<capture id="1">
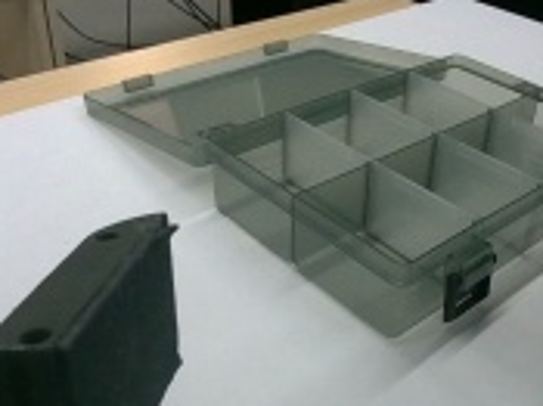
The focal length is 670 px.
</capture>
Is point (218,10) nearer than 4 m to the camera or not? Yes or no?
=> yes
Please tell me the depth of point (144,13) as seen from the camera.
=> 2.406 m
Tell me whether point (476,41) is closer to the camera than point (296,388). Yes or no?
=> no
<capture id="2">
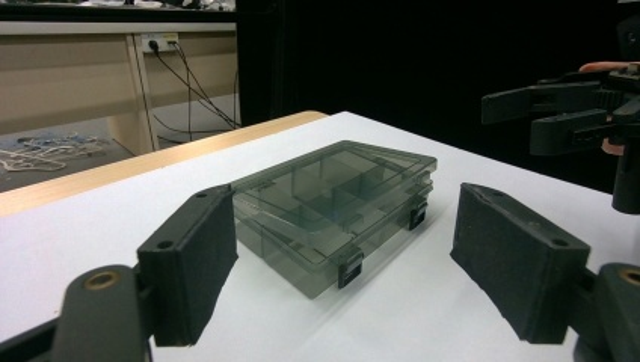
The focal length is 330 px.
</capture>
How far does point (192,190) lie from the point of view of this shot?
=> 0.390 m
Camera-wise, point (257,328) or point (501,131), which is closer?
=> point (257,328)
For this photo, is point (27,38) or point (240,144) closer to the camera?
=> point (240,144)
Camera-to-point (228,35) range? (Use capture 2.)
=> 1.733 m
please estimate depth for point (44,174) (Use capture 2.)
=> 1.591 m
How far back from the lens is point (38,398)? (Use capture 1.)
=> 0.069 m
